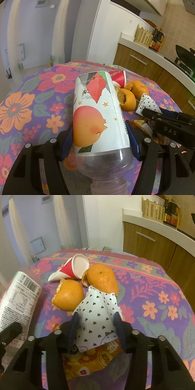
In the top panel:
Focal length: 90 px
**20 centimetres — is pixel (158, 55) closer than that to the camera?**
No

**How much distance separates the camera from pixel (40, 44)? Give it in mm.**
I'd say 1318 millimetres.

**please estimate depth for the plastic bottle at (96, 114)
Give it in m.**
The depth is 0.09 metres.

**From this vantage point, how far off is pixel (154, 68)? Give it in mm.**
Its depth is about 456 millimetres.

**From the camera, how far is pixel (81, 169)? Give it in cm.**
The camera is 7 centimetres from pixel (81, 169).

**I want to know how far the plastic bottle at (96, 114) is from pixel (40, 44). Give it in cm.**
195 centimetres

